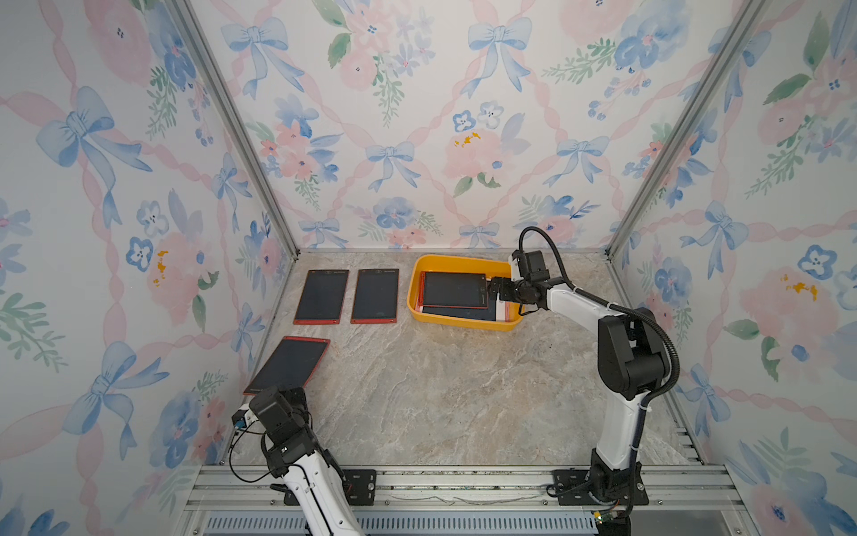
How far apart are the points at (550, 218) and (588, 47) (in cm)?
50.3
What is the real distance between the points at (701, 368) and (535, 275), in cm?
49.6
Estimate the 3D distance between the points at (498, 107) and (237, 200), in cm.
75.4
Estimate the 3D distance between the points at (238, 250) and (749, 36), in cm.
132.6
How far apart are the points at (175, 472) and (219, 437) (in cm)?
14.3
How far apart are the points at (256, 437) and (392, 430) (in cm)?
33.4
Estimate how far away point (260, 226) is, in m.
1.052
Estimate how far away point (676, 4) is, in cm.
71.5
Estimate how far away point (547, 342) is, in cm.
100.2
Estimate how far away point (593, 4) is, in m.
0.719
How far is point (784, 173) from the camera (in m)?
0.655
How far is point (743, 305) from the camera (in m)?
0.752
